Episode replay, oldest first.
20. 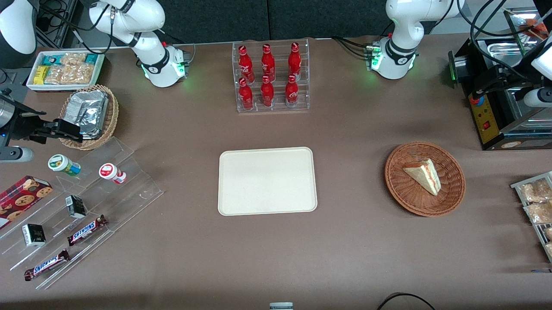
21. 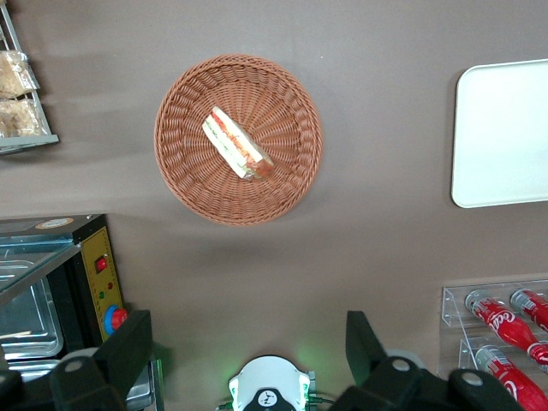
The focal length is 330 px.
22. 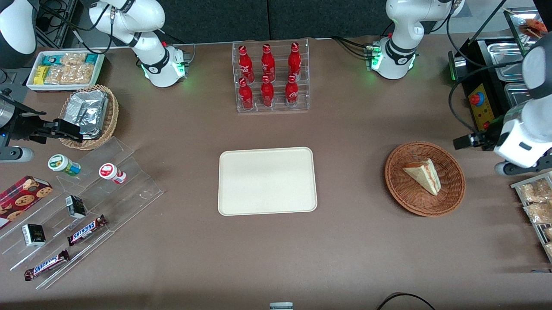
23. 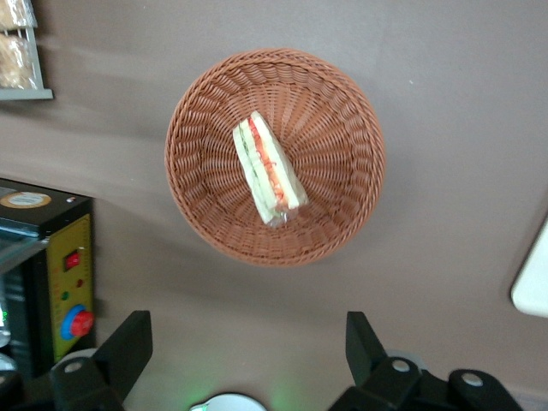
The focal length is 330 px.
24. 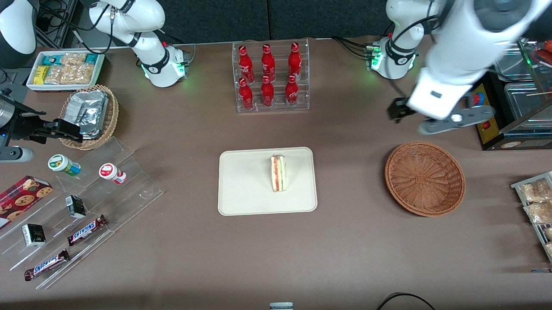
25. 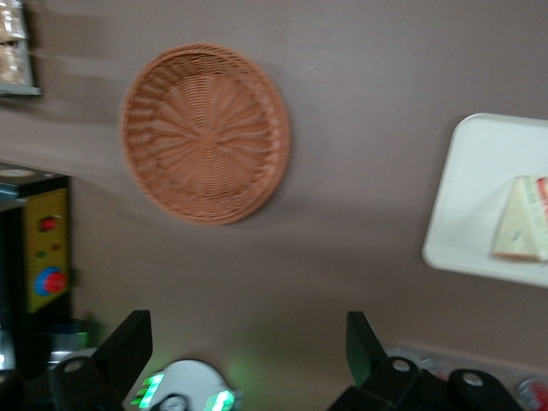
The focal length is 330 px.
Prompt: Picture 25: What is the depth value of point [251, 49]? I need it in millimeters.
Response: 550 mm

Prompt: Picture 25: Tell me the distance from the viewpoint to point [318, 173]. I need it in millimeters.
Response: 586 mm

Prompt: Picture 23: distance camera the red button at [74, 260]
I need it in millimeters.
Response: 518 mm

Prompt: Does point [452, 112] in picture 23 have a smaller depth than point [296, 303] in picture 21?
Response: yes

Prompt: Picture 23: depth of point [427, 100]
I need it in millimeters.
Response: 443 mm

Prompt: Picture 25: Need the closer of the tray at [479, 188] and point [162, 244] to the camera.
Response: the tray at [479, 188]

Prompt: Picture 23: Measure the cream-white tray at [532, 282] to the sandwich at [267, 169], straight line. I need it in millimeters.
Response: 457 mm

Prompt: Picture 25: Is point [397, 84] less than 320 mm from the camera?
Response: no

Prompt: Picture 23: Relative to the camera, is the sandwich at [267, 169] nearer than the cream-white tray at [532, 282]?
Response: yes

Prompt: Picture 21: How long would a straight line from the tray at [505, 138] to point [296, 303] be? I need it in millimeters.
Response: 530 mm

